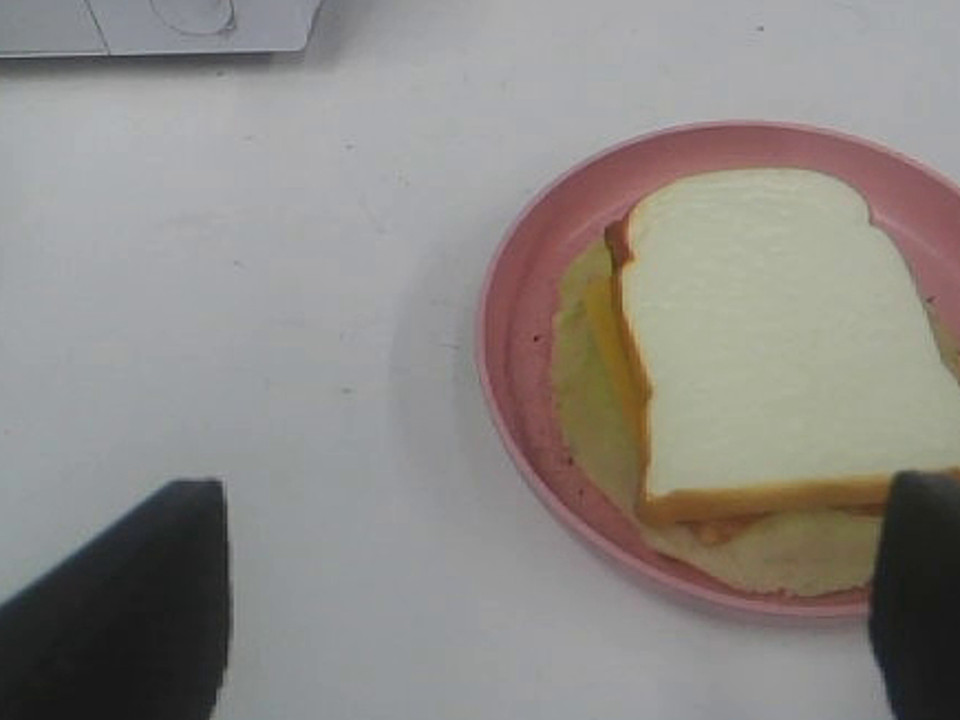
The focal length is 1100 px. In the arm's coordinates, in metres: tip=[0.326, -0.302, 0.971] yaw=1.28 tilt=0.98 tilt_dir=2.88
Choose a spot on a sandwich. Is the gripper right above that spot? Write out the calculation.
Sandwich: at (786, 345)
Where the gripper would land: below the image
Offset right in the image ≈ 0.076 m
Offset up in the image ≈ 0.144 m
Image right, in the arm's axes = (cos(yaw), sin(yaw)) = (cos(1.28), sin(1.28)) = (0.287, 0.958)
Image up, in the arm's axes = (-sin(yaw), cos(yaw)) = (-0.958, 0.287)
Move = offset right × image right + offset up × image up = 0.076 × (0.287, 0.958) + 0.144 × (-0.958, 0.287) = (-0.116, 0.114) m
Goal = tip + move = (0.326, -0.302) + (-0.116, 0.114) = (0.210, -0.188) m
Length of the move = √((-0.116)² + 0.114²) = 0.163 m
Lined up (within 0.02 m)? 0.163 ≥ 0.02, so no
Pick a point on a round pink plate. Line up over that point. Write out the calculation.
Round pink plate: at (528, 281)
Where the gripper would land: below the image
Offset right in the image ≈ -0.010 m
Offset up in the image ≈ 0.202 m
Image right, in the arm's axes = (cos(yaw), sin(yaw)) = (cos(1.28), sin(1.28)) = (0.287, 0.958)
Image up, in the arm's axes = (-sin(yaw), cos(yaw)) = (-0.958, 0.287)
Move = offset right × image right + offset up × image up = -0.010 × (0.287, 0.958) + 0.202 × (-0.958, 0.287) = (-0.196, 0.048) m
Goal = tip + move = (0.326, -0.302) + (-0.196, 0.048) = (0.130, -0.254) m
Length of the move = √((-0.196)² + 0.048²) = 0.202 m
Lined up already (within 0.02 m)? 0.202 ≥ 0.02, so no
